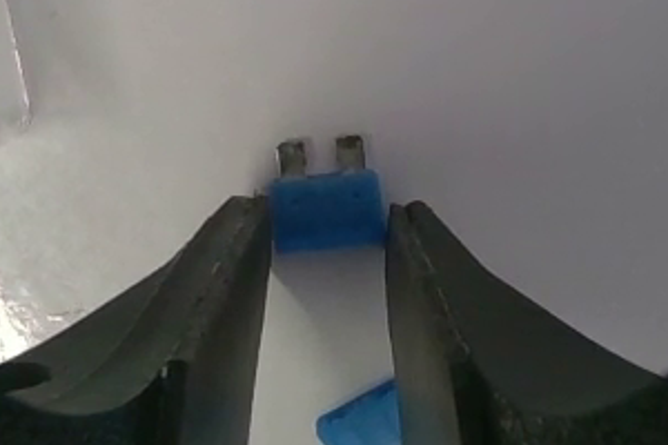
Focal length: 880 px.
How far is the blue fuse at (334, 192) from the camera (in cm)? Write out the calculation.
Physical span ~ 1.8 cm
Opposite edges: (270, 198), (379, 189)
Apparent span = sqrt((379 - 270)**2 + (198 - 189)**2) = 109 px
Depth = focal length * physical span / apparent span = 880 * 1.8 / 109 = 14.5 cm
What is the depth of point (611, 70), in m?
0.149
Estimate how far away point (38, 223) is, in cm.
15.4
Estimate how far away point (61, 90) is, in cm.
14.9
